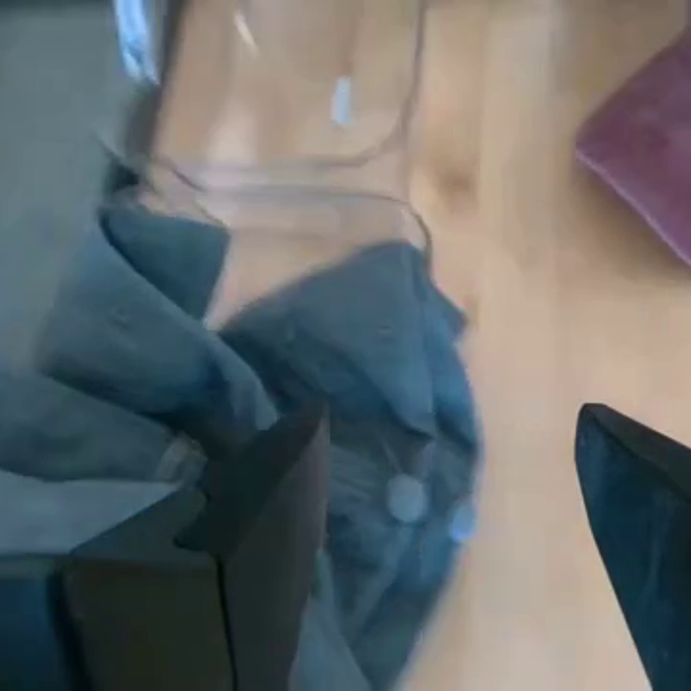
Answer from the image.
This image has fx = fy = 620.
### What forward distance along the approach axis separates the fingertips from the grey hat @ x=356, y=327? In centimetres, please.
Estimated 13.0 centimetres.

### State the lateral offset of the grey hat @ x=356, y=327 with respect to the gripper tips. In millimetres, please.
Looks like 25 millimetres to the left.

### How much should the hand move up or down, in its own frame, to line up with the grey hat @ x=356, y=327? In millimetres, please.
Go 21 millimetres down.

